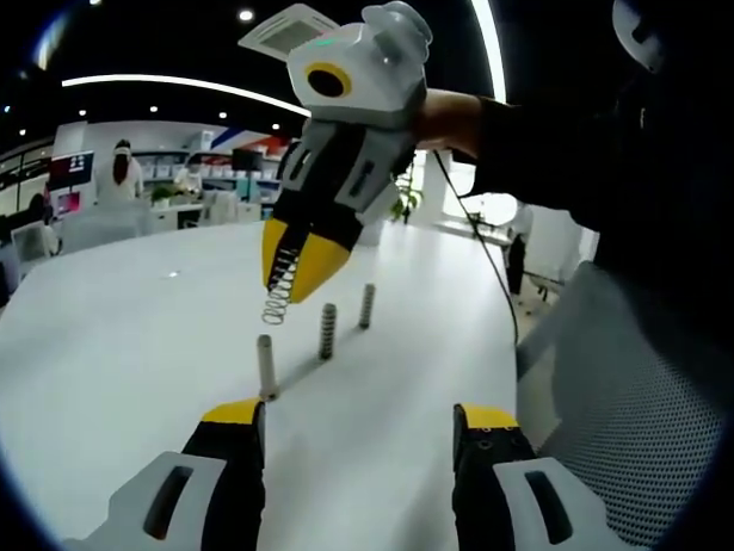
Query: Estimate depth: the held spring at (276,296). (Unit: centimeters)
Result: The depth is 16.3 cm.
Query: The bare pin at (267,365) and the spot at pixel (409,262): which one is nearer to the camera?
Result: The bare pin at (267,365) is nearer the lens.
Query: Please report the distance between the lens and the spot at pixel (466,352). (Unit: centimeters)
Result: I'd estimate 29.4 cm.
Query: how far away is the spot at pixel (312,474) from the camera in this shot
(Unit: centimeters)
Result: 12.2 cm from the camera.
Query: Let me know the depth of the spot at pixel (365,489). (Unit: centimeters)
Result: 11.6 cm or so.
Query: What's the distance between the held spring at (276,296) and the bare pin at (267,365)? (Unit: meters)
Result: Looks like 0.055 m.
